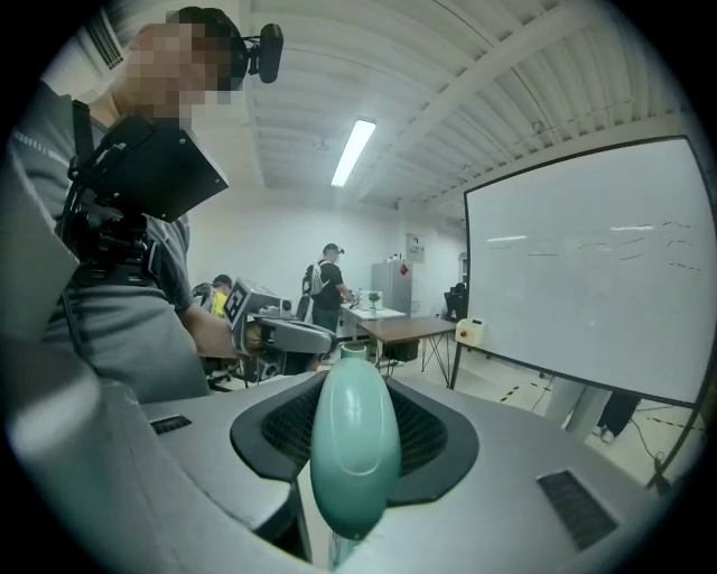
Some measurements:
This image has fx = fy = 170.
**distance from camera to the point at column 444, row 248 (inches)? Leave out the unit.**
183.6

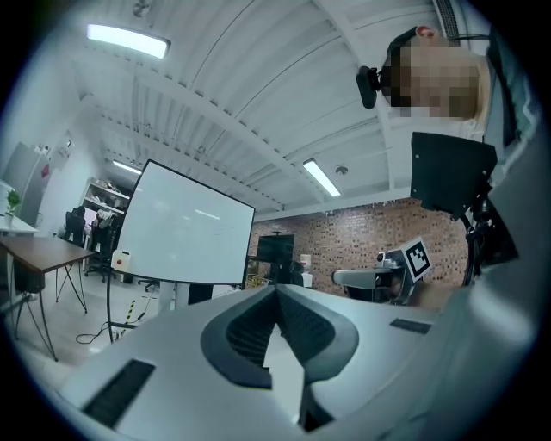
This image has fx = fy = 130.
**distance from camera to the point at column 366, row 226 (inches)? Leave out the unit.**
125.6

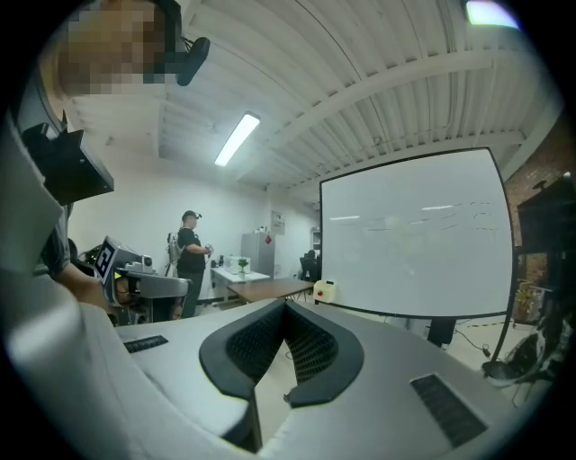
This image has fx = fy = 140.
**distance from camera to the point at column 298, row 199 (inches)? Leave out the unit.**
213.7

